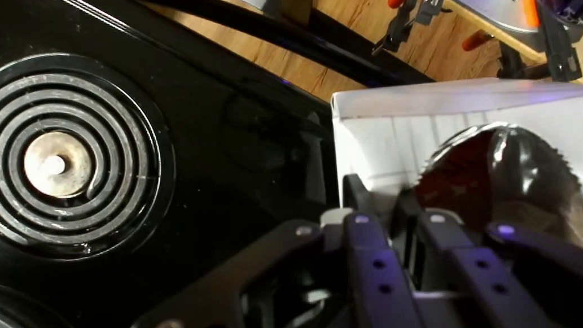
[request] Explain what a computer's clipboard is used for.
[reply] It temporarily holds copied or cut data so that it can be pasted elsewhere.
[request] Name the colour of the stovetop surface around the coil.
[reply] Black.
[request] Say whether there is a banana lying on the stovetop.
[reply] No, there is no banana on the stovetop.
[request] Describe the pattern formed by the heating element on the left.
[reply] It forms a spiral of concentric-looking rings around a round metal centre.
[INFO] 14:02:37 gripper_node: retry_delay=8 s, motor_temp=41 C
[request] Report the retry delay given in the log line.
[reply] The retry delay is 8 s.
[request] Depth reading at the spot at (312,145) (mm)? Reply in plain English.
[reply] Somewhere near 366 mm.
